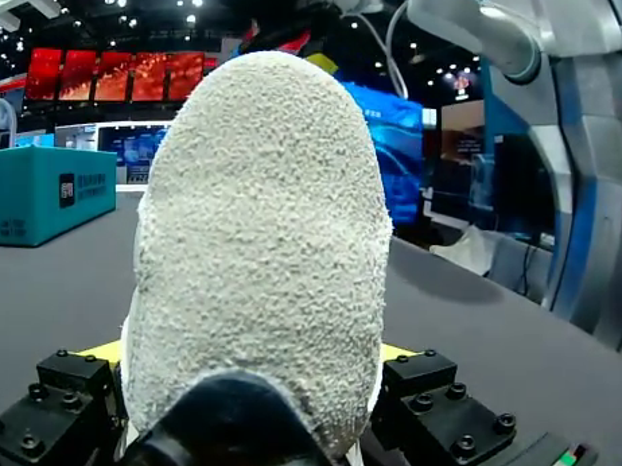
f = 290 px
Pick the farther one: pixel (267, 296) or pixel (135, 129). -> Pixel (135, 129)
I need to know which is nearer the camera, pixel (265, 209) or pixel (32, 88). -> Pixel (265, 209)
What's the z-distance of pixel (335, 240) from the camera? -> Roughly 0.066 m
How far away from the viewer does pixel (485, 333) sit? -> Roughly 0.200 m
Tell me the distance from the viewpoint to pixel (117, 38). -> Roughly 4.027 m
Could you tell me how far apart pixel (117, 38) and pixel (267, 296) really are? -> Roughly 7.064 m
